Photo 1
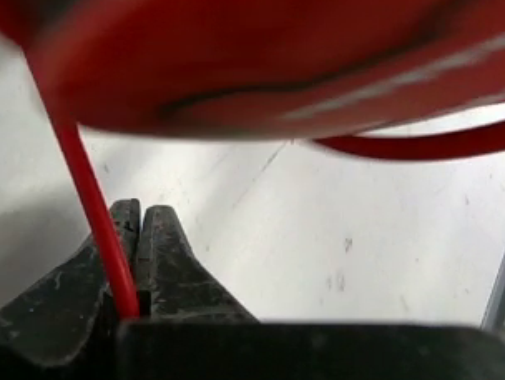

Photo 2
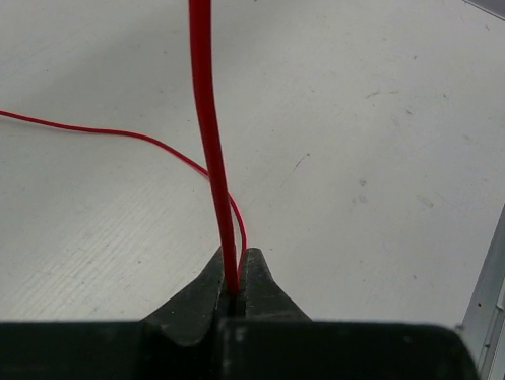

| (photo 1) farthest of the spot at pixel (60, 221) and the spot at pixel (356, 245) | the spot at pixel (356, 245) |
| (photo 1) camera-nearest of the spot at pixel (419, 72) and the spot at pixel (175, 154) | the spot at pixel (419, 72) |
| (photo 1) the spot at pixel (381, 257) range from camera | 27 cm |
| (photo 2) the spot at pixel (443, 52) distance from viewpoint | 43 cm |
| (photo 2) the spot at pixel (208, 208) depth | 28 cm |
